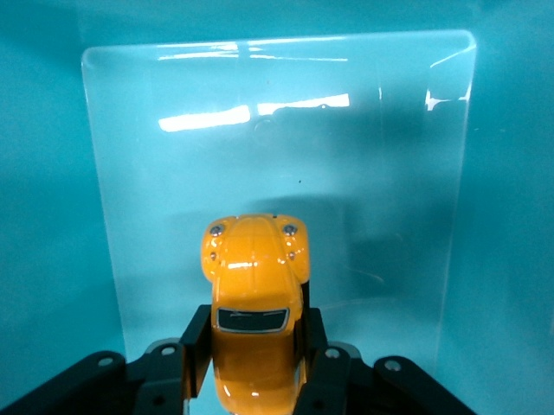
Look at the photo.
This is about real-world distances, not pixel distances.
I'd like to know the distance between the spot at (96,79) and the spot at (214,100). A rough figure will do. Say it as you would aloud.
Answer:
Seven centimetres
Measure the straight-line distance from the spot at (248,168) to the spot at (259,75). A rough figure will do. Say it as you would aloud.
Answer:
Five centimetres
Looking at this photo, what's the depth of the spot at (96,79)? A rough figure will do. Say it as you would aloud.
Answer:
Twenty centimetres
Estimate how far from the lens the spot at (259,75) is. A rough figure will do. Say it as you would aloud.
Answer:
Nineteen centimetres
